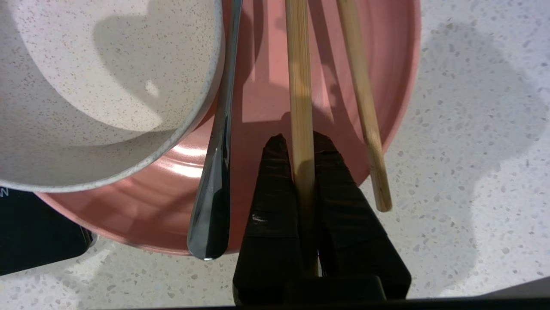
How far apart are the speckled white countertop at pixel (472, 172) and the white bowl at pixel (85, 85) in real space, point to point?
210 millimetres.
Give me the range from the camera to the white bowl at pixel (85, 85).
143 millimetres.
What's the z-distance of the surface at (113, 283) from the camera?
161 millimetres.
How far away from the viewer does the speckled white countertop at pixel (472, 172) sit?
152 millimetres.
Looking at this photo, what's the depth of the surface at (83, 136)?
141 millimetres.
Could you estimate how far the surface at (17, 59) is from the camera?
136 millimetres.
Compared with the surface at (407, 48), is the surface at (431, 99) farther from the camera? Yes or no?
Yes.
Between the surface at (407, 48) and the surface at (116, 96), what's the distance?
144 millimetres.
